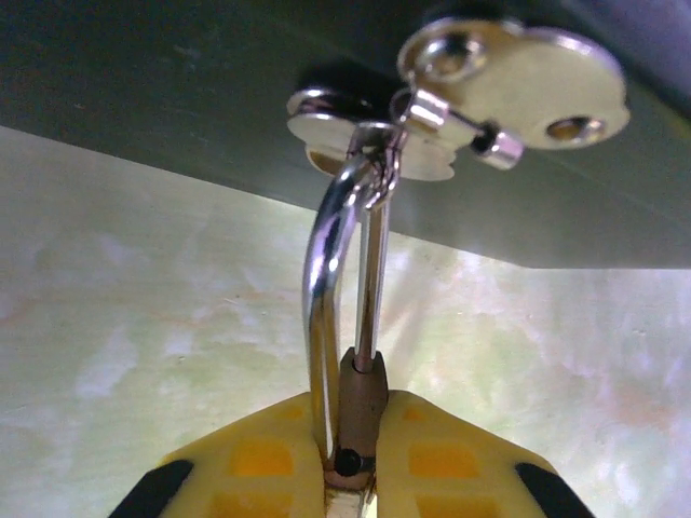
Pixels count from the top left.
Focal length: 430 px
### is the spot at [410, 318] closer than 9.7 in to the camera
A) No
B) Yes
B

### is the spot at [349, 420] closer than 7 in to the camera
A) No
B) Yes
B

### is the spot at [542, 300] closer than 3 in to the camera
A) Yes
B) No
B

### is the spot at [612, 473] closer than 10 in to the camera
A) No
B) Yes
B

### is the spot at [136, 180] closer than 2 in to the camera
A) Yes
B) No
B

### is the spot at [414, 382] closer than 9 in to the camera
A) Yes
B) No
A

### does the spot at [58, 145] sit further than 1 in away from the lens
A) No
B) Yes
B

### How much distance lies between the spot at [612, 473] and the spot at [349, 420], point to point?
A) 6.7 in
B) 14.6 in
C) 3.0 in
A

